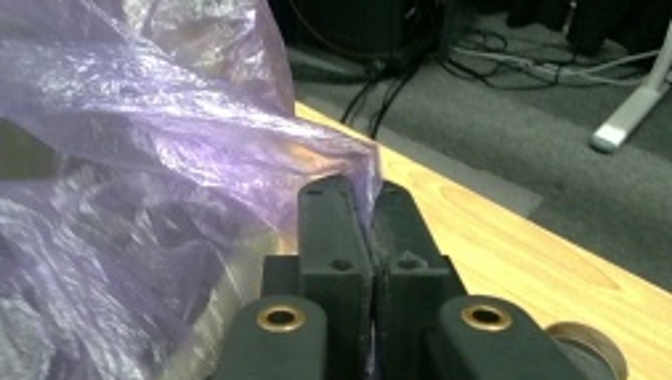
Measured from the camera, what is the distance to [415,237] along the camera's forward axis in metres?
0.088

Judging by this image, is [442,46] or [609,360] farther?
[442,46]

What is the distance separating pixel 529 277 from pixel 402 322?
333mm

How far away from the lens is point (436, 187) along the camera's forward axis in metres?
0.453

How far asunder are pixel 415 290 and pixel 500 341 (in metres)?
0.014

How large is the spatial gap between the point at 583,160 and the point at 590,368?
51.81 inches

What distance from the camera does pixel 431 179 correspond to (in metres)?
0.460

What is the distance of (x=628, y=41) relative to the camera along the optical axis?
6.327 ft

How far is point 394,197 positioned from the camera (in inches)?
4.17

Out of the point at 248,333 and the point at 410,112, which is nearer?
the point at 248,333

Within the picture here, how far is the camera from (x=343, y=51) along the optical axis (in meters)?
1.736

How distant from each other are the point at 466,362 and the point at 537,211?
1.416 meters

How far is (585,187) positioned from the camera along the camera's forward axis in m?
1.473

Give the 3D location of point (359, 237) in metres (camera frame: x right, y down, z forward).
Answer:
(0.003, 0.007, 0.089)

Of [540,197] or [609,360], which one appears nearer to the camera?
[609,360]

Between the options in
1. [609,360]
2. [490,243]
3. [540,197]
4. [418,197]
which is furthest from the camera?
[540,197]

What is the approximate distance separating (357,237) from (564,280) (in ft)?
1.111

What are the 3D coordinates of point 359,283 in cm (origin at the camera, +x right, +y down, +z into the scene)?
(0.3, 1.3, 7.9)

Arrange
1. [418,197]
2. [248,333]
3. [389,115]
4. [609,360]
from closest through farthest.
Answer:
[248,333] → [609,360] → [418,197] → [389,115]

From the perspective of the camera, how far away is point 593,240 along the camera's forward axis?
1.342 meters

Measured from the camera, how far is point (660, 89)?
173.7 cm

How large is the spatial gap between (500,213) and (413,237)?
363mm

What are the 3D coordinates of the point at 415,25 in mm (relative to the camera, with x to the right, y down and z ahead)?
(239, -500, 1758)
